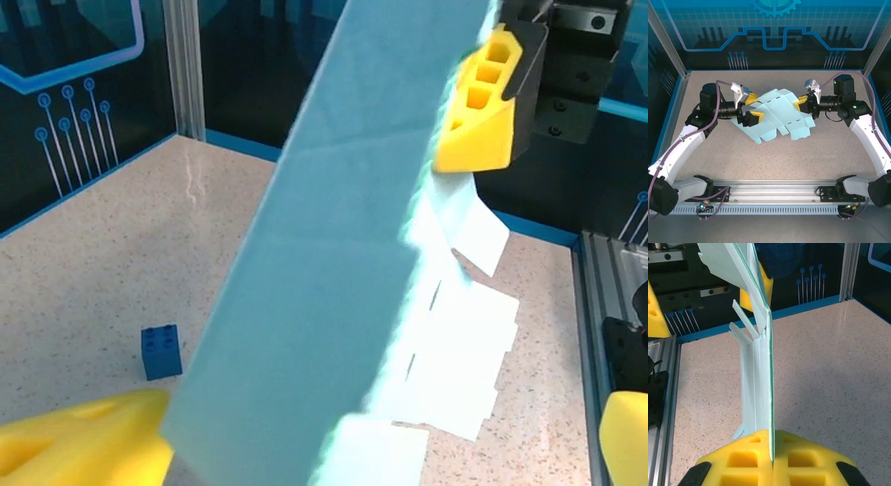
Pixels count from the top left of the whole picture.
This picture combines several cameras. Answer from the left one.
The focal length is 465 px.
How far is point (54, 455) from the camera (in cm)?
6.5
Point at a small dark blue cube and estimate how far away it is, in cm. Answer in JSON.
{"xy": [161, 351], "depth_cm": 41.9}
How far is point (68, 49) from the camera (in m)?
0.60
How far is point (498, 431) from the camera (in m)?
0.45
